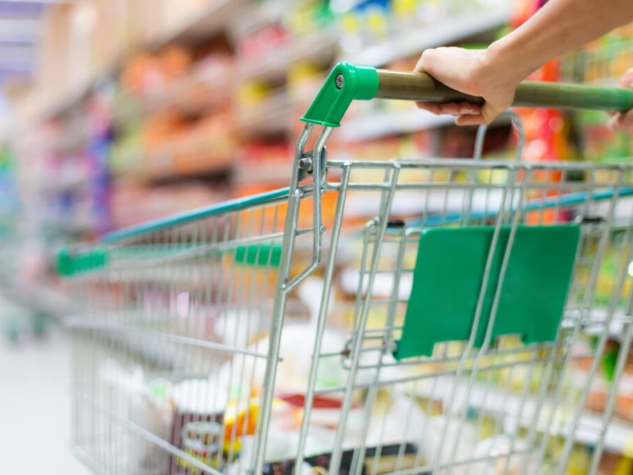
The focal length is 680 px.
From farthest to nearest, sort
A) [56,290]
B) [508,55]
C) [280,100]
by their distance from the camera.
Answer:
[56,290] > [280,100] > [508,55]

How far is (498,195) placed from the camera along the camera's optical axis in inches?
85.9

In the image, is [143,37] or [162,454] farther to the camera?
[143,37]

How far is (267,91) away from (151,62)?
1.51 meters

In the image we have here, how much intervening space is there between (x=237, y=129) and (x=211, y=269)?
297 centimetres

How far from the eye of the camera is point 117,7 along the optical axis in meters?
5.48

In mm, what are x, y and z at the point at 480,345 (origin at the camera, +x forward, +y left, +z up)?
(1068, -256, -169)

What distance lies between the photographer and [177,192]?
4.87 m

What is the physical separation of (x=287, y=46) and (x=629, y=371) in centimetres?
228

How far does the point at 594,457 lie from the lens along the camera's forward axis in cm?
123

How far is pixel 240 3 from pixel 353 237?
309 cm

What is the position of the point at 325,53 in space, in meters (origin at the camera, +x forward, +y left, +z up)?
(3.28, -0.04, 0.88)

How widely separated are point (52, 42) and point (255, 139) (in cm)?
494

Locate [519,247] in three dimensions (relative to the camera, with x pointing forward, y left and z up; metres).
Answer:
(1.04, -0.31, -0.01)

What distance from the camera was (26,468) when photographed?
255 centimetres

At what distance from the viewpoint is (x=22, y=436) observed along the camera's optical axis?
2.90 metres

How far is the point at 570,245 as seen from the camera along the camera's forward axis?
1.10 meters

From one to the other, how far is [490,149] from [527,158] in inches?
25.3

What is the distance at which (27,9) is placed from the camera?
9002 mm

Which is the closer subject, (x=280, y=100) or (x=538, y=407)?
(x=538, y=407)

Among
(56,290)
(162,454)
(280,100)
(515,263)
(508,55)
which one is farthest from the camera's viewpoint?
(56,290)

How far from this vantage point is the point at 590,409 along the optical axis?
1.86m

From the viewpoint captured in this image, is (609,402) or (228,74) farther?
(228,74)
